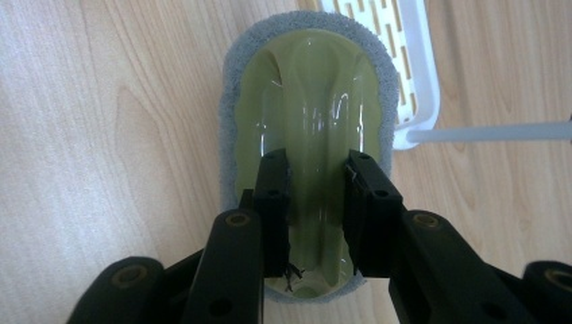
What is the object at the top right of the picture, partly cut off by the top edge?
A white slotted plastic item with a long handle

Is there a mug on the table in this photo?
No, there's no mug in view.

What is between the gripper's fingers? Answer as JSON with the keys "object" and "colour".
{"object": "scrubbing sponge with a plastic handle", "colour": "green and grey"}

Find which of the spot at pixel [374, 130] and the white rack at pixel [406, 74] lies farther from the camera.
The more distant is the white rack at pixel [406, 74].

